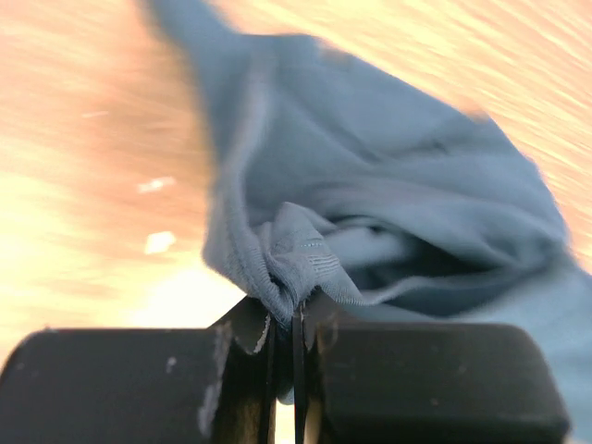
Operator: Say how far the slate blue-grey t-shirt at <388, 177> is from the point at <332, 16>. Answer in cm.
Robot: about 13.9 cm
Operator: Find the real distance, not the image one, between the point at <361, 183> and the point at <73, 44>. Answer in cm.
Robot: about 22.2 cm
Operator: Say the depth of the point at <90, 308>. Answer in cm.
Robot: about 25.9 cm
Operator: Depth to the slate blue-grey t-shirt at <388, 177>, please. Answer in cm.
Robot: about 29.7 cm
Operator: If I drew a straight line from the point at <300, 166> to the point at <180, 160>, how long would it be in cm?
Robot: about 9.0 cm
